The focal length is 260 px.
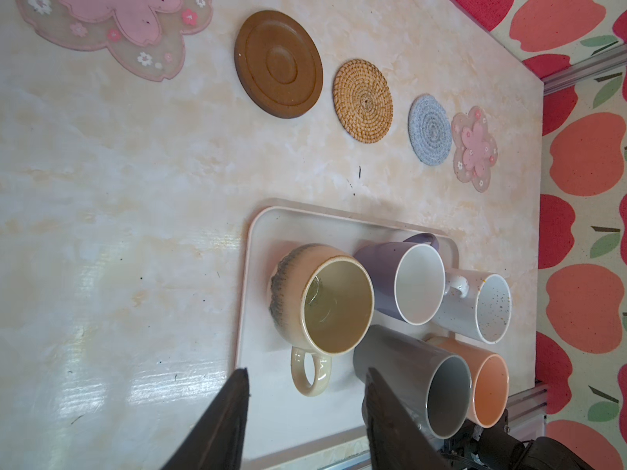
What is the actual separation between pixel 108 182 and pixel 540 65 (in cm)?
95.3

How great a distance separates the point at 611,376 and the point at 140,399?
2.915ft

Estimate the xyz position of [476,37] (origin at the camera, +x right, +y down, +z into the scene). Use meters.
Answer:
(0.326, -0.369, 0.528)

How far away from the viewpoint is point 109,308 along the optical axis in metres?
0.228

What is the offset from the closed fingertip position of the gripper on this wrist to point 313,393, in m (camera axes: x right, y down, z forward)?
(0.003, 0.091, 0.156)

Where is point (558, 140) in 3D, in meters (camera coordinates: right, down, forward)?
(0.641, -0.231, 0.704)

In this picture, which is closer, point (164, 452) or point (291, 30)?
point (164, 452)

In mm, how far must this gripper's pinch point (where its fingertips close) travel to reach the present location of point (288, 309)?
137

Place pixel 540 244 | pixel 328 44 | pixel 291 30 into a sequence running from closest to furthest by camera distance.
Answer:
pixel 291 30 → pixel 328 44 → pixel 540 244

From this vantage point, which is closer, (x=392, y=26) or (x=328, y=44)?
(x=328, y=44)

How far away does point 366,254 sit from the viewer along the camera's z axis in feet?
1.130

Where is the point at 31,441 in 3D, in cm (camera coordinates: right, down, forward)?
(-22.3, 15.3, 20.3)

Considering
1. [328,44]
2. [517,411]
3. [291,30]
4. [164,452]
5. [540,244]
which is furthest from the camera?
[540,244]

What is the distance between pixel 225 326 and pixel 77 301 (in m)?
0.128

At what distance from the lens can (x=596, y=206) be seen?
0.635 metres

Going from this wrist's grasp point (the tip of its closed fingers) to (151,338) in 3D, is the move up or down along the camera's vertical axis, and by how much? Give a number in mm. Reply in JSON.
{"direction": "down", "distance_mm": 42}

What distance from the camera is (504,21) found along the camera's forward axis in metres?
0.566

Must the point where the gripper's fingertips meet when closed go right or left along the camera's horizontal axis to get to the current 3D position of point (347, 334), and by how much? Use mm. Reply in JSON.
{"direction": "right", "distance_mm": 37}

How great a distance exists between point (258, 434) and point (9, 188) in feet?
1.030

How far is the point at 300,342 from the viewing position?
23.5 cm

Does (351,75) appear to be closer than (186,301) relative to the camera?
No

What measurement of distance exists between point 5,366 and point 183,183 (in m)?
0.188

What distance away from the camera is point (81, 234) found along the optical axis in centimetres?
21.8

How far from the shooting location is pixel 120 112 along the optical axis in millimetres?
230

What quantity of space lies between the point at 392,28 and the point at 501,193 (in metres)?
0.393

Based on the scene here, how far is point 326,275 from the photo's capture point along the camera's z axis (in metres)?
0.315

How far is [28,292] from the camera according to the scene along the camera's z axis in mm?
201
